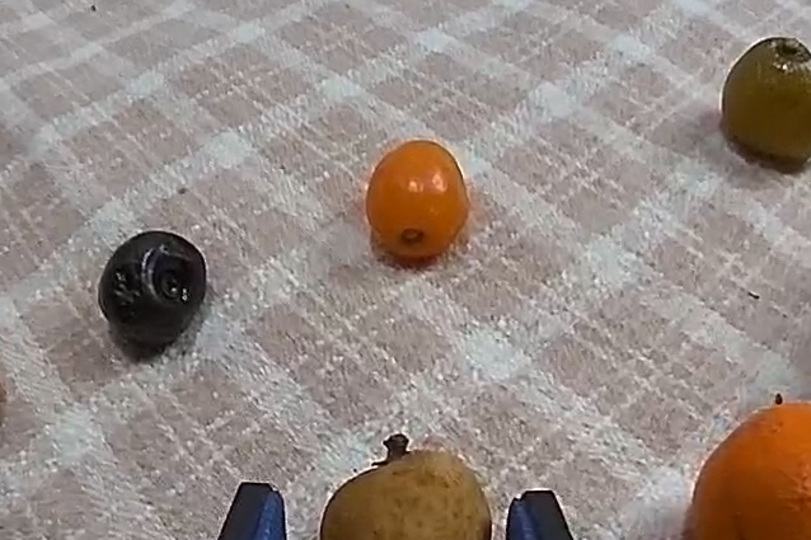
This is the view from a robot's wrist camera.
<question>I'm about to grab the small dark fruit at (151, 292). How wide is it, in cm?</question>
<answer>2.3</answer>
